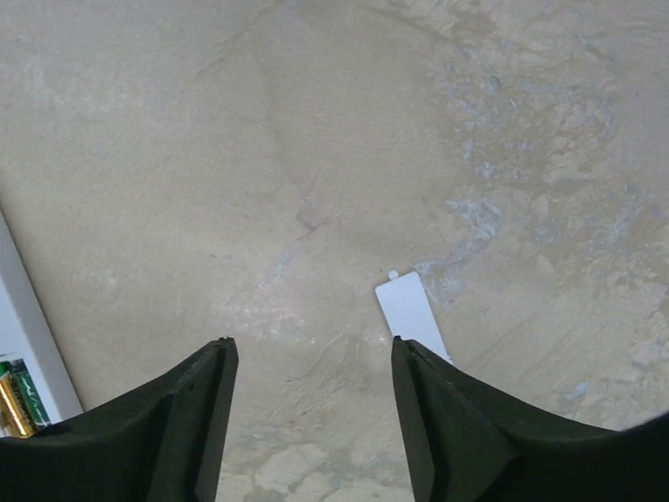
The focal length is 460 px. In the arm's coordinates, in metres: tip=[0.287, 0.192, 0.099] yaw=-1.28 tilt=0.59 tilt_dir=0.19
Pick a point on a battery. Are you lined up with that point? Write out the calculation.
Battery: at (2, 384)
Where the gripper would land: (303, 271)
Error right in the image ~ -0.144 m
Error up in the image ~ -0.048 m
Image right, in the arm's axes = (cos(yaw), sin(yaw)) = (cos(-1.28), sin(-1.28)) = (0.287, -0.958)
Image up, in the arm's axes = (-sin(yaw), cos(yaw)) = (0.958, 0.287)
Move = error right * image right + error up * image up = -0.144 * (0.287, -0.958) + (-0.048) * (0.958, 0.287) = (-0.087, 0.124) m
Target = tip + move = (0.287, 0.192) + (-0.087, 0.124) = (0.200, 0.316) m
Length of the move = sqrt((-0.087)**2 + 0.124**2) = 0.151 m
Lined up (within 0.02 m)? 0.151 >= 0.02, so no
